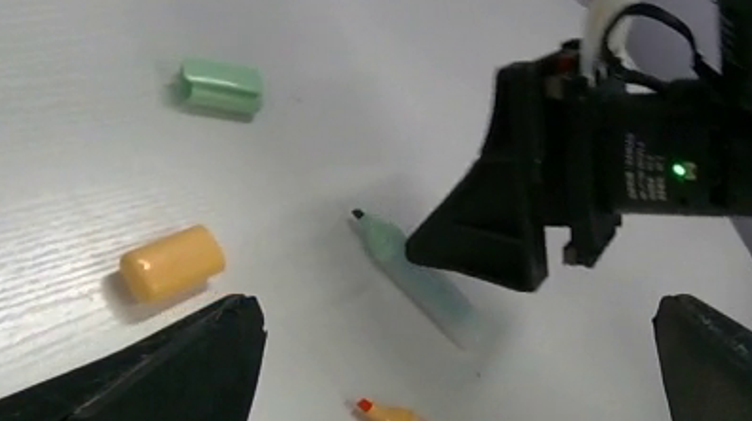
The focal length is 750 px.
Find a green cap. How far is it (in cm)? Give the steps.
Location: (225, 88)
Opposite edges: (178, 80), (261, 93)
Apparent size = sqrt((261 - 178)^2 + (93 - 80)^2) = 84 px
Actual size: about 4.0 cm
Depth = focal length * actual size / apparent size = 750 * 4.0 / 84 = 35.7 cm
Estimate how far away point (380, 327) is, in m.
0.388
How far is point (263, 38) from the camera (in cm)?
42.5
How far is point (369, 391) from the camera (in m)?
0.366
